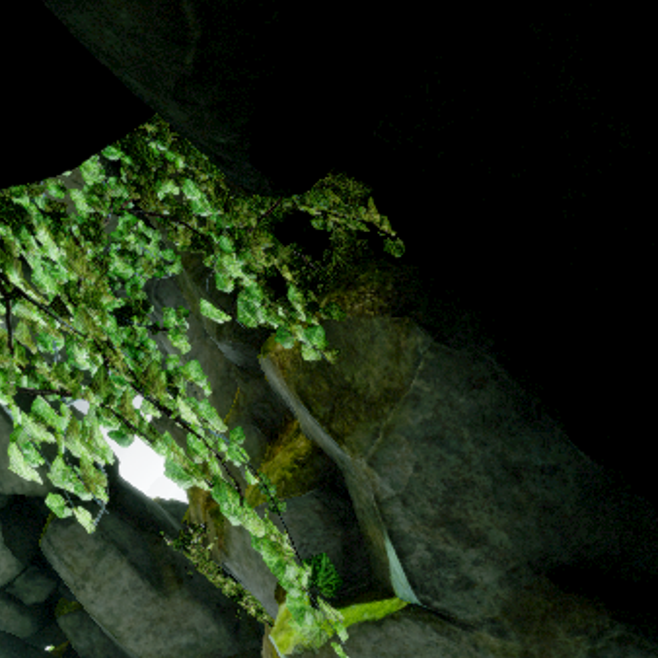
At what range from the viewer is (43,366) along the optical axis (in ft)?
9.06

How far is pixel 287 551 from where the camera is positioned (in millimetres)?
3085

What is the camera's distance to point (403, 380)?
14.5 feet

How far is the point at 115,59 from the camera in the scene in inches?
69.7

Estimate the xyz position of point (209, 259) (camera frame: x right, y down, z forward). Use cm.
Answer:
(-82, -46, 426)

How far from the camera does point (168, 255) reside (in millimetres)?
4486

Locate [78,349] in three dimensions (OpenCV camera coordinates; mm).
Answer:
(-1222, 98, 2909)

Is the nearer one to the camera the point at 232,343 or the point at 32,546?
the point at 232,343

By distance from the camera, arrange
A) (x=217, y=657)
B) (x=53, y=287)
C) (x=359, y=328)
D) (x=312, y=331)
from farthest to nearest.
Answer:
(x=217, y=657), (x=359, y=328), (x=312, y=331), (x=53, y=287)

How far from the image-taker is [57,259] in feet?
10.7

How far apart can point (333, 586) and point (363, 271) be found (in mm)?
2663

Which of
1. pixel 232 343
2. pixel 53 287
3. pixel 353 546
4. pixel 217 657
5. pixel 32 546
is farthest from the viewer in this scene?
pixel 32 546

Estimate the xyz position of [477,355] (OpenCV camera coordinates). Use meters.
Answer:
(0.95, 0.20, 4.31)

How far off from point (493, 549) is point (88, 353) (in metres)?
3.13

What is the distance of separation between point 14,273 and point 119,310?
32.2 inches

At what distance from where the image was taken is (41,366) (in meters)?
2.74

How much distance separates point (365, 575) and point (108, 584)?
37.8ft

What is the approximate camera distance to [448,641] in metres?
4.55

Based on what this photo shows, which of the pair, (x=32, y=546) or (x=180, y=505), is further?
(x=180, y=505)

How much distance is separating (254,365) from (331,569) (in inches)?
148

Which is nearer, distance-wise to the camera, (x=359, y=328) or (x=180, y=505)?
(x=359, y=328)

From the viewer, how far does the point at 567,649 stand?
4244mm

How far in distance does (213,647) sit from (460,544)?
11897 mm
